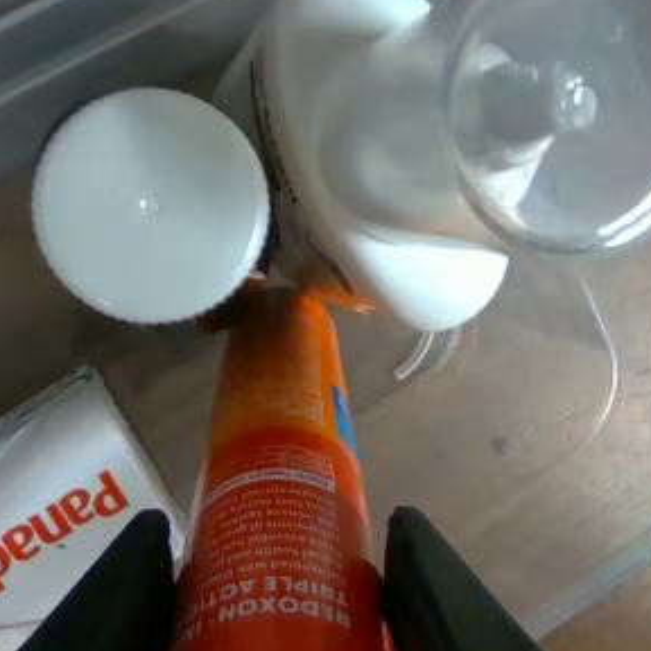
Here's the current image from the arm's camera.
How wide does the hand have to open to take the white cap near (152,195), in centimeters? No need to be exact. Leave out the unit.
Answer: 3
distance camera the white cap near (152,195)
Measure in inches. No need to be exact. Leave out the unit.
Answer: 4
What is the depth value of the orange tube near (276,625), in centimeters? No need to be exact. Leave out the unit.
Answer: 7
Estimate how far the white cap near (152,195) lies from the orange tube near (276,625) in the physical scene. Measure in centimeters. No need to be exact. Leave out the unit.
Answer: 5
